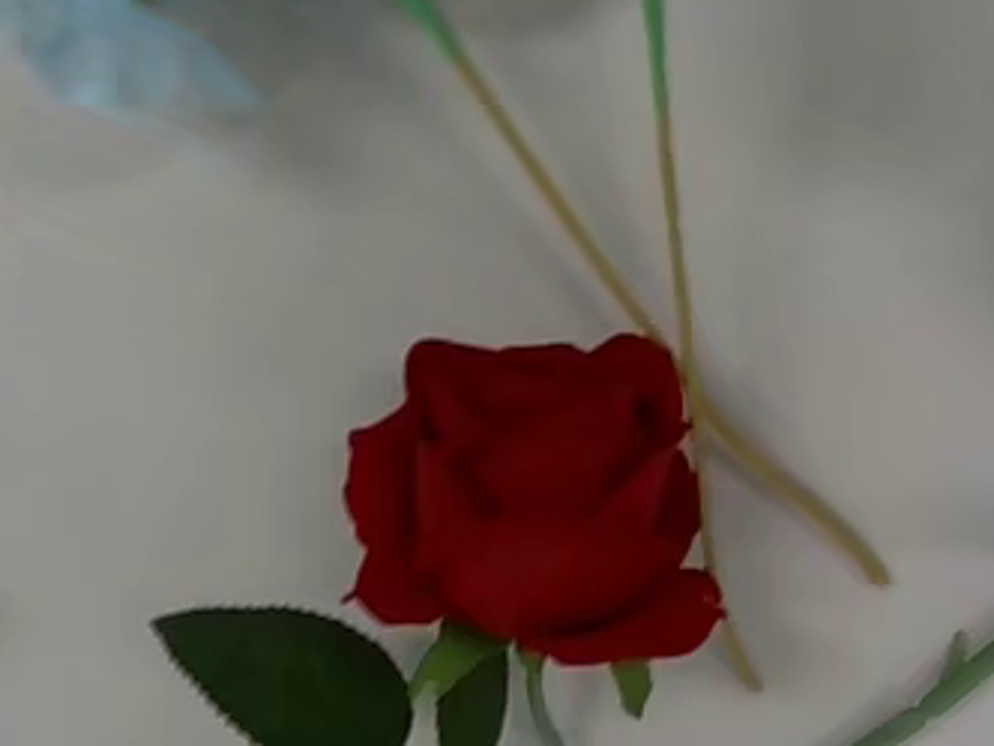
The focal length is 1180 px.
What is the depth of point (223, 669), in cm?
27.6
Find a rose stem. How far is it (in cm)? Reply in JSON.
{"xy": [965, 672], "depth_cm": 28.3}
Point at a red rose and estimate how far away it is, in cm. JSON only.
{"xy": [564, 504], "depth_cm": 24.3}
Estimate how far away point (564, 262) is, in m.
0.290
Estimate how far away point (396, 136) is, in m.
0.295
